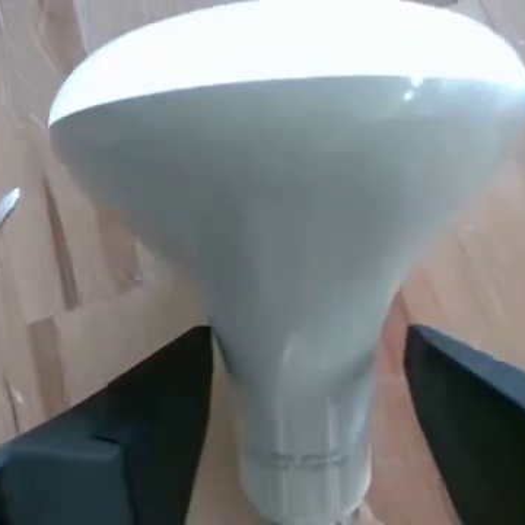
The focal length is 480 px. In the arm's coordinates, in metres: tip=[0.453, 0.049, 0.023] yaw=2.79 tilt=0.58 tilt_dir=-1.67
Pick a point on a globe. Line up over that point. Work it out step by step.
Globe: at (289, 133)
Going straight down, the gripper lands at: (313, 344)
Offset right in the image ≈ 0.001 m
Offset up in the image ≈ 0.025 m
Image right, in the arm's axes = (cos(yaw), sin(yaw)) = (cos(2.79), sin(2.79)) = (-0.939, 0.344)
Image up, in the arm's axes = (-sin(yaw), cos(yaw)) = (-0.344, -0.939)
Move = offset right × image right + offset up × image up = 0.001 × (-0.939, 0.344) + 0.025 × (-0.344, -0.939) = (-0.010, -0.023) m
New position = tip + move = (0.453, 0.049) + (-0.010, -0.023) = (0.443, 0.026) m
Length of the move = √((-0.010)² + (-0.023)²) = 0.025 m
Lined up to begin with (within 0.02 m)? 0.025 ≥ 0.02, so no
